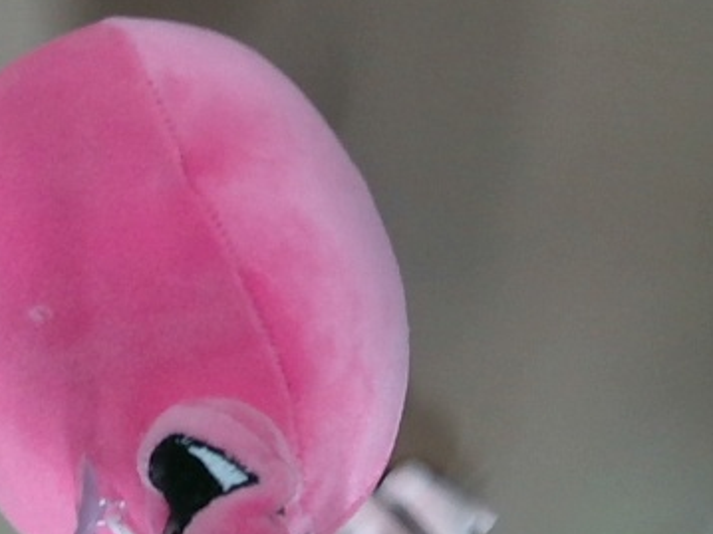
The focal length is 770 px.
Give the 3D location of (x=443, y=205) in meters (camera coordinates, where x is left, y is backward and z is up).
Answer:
(-0.053, -0.484, 0.038)

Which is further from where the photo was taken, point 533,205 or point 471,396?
point 471,396

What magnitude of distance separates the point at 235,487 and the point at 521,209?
380 mm

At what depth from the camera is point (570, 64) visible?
0.446 metres

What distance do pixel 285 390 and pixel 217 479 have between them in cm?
3.4

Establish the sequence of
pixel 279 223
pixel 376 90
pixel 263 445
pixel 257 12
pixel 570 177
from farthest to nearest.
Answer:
pixel 570 177
pixel 376 90
pixel 257 12
pixel 279 223
pixel 263 445

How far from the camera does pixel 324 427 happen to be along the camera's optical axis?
0.190 meters

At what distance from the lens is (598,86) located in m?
0.460

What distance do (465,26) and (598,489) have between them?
0.481 m

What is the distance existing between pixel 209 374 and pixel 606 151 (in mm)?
377

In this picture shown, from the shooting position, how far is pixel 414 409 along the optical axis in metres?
0.597

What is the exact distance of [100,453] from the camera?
0.563ft

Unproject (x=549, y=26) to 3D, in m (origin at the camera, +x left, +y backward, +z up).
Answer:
(-0.103, -0.428, 0.131)

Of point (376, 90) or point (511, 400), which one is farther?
point (511, 400)

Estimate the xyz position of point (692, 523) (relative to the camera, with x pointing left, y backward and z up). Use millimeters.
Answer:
(-333, -804, -256)

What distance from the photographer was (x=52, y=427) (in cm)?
17.4

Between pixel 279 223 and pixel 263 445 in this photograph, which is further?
pixel 279 223

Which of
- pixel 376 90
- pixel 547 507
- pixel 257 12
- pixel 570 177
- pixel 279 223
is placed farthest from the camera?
pixel 547 507

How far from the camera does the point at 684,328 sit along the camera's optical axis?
614 millimetres

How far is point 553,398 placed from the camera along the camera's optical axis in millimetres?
628

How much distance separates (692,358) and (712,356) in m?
0.018

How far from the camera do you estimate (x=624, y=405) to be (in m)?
0.658

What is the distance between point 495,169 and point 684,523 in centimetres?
51.1
